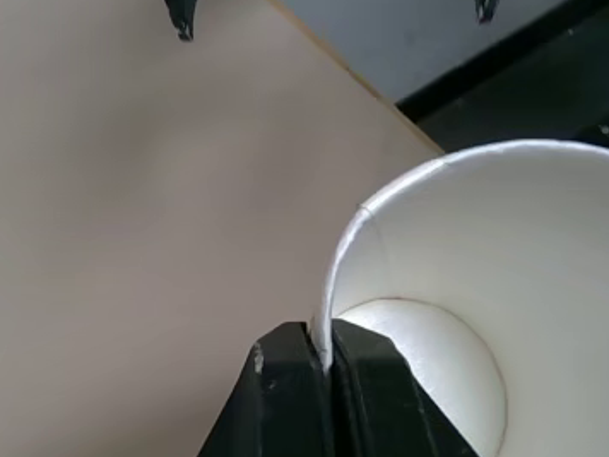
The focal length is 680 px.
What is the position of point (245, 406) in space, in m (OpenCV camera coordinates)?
(-0.006, 0.019, 0.069)

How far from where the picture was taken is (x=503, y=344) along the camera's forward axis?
0.149 m

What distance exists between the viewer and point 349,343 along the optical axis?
81mm

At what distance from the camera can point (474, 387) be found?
153 mm

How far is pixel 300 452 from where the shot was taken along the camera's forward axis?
6.3 centimetres

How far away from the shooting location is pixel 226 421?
0.226ft

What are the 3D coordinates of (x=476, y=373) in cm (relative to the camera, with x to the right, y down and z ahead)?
(3.8, 3.3, 15.3)

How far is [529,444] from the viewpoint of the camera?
0.144 meters

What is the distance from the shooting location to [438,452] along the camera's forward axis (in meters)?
0.065

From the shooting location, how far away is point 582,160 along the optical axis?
0.307 feet

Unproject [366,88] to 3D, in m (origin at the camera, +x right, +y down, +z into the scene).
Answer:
(0.035, -0.080, 0.404)

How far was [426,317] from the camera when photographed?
0.503 feet
